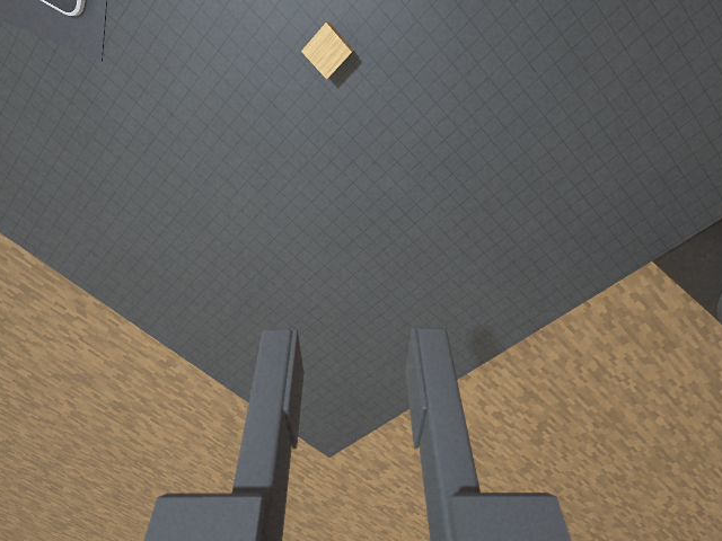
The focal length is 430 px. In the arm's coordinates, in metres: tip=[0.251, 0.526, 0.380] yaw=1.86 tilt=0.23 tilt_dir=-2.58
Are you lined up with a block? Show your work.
Block: at (327, 50)
Spot straight below the gripper: (375, 118)
Offset right in the image ≈ -0.035 m
Offset up in the image ≈ 0.053 m
Image right, in the arm's axes = (cos(yaw), sin(yaw)) = (cos(1.86), sin(1.86)) = (-0.285, 0.958)
Image up, in the arm's axes = (-sin(yaw), cos(yaw)) = (-0.958, -0.285)
Move = offset right × image right + offset up × image up = -0.035 × (-0.285, 0.958) + 0.053 × (-0.958, -0.285) = (-0.041, -0.049) m
Target = tip + move = (0.251, 0.526) + (-0.041, -0.049) = (0.210, 0.477) m
Distance to move = √((-0.041)² + (-0.049)²) = 0.064 m
Lined up (within 0.02 m)? 0.064 ≥ 0.02, so no
